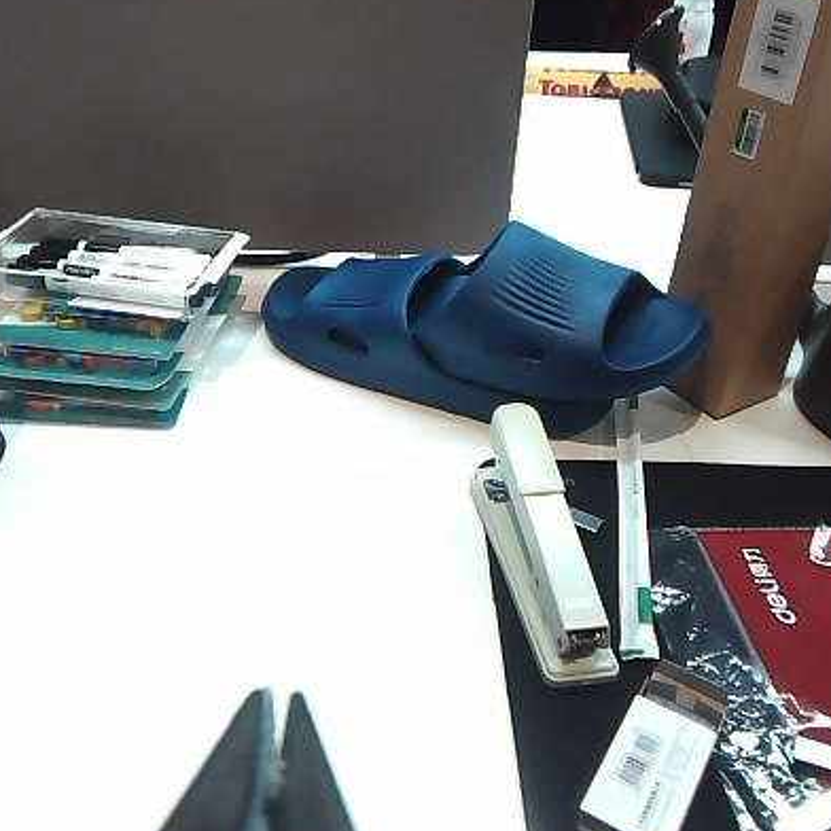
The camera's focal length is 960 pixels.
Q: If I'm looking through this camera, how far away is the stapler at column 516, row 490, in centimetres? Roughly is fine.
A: 52 cm
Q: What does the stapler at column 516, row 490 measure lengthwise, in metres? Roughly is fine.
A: 0.15 m
